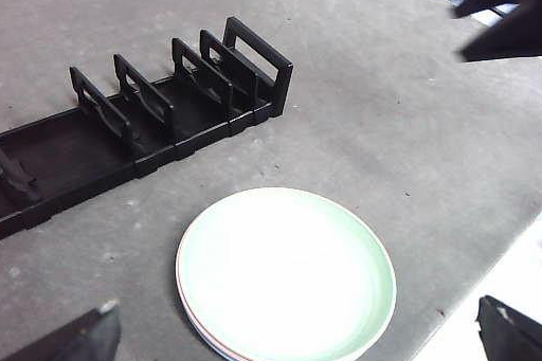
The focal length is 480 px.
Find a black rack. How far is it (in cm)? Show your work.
Position in the image: (20, 175)
Edges: (79, 71), (130, 179)
Size in pixels = sqrt((130 - 79)**2 + (179 - 71)**2) = 119 px
Physical size ~ 12.3 cm
Depth = focal length * physical size / size in pixels = 480 * 12.3 / 119 = 49.6 cm
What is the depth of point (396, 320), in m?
0.48
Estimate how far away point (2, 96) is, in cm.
56.2
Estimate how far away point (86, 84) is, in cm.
50.0
